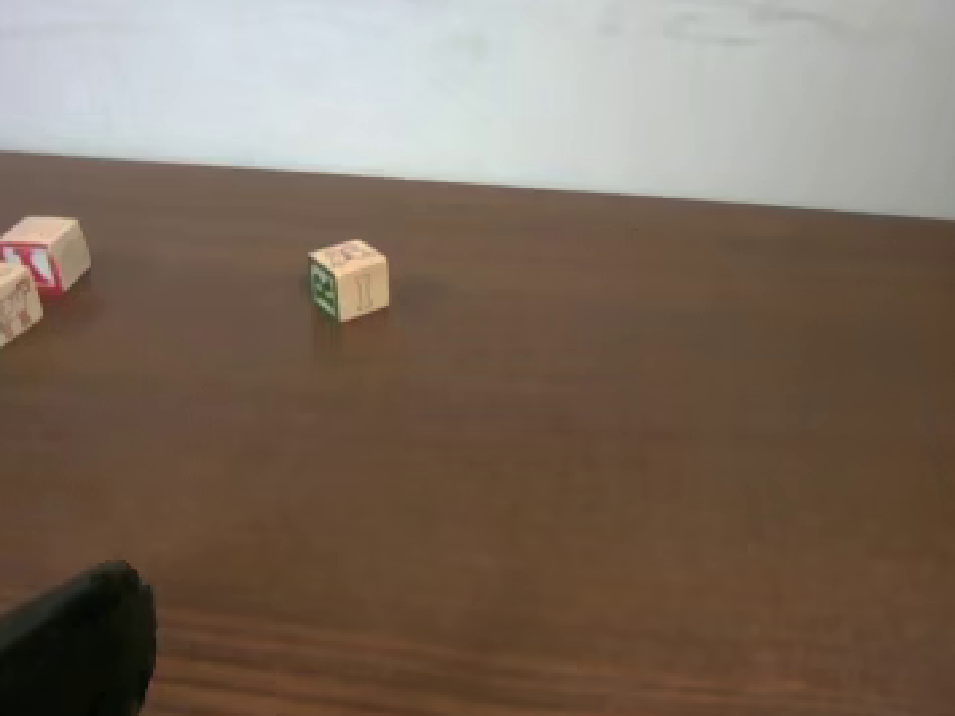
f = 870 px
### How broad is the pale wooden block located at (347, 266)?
3.9 centimeters.

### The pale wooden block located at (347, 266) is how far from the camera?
45.3 centimeters.

